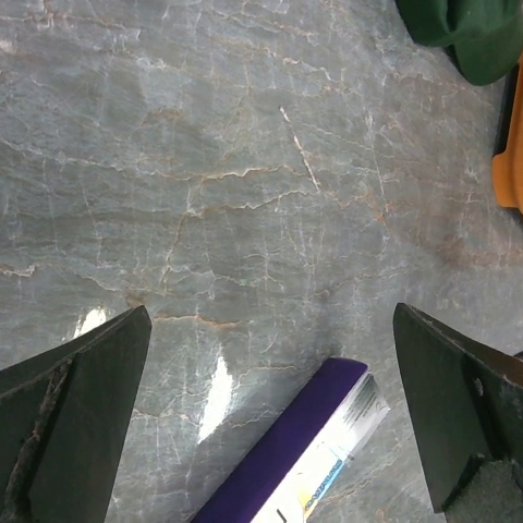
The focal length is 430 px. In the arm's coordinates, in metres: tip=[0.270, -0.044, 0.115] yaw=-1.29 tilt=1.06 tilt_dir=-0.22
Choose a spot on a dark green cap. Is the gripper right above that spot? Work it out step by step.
Dark green cap: at (483, 32)
Where the gripper would land: (142, 297)
Error right in the image: about 0.300 m
Error up in the image: about 0.227 m
Image right, in the arm's axes = (cos(yaw), sin(yaw)) = (cos(-1.29), sin(-1.29)) = (0.277, -0.961)
Image up, in the arm's axes = (-sin(yaw), cos(yaw)) = (0.961, 0.277)
Move = error right * image right + error up * image up = 0.300 * (0.277, -0.961) + 0.227 * (0.961, 0.277) = (0.301, -0.225) m
Goal = tip + move = (0.270, -0.044) + (0.301, -0.225) = (0.571, -0.269) m
Length of the move = sqrt(0.301^2 + (-0.225)^2) = 0.376 m
Lined up (within 0.02 m)? 0.376 >= 0.02, so no
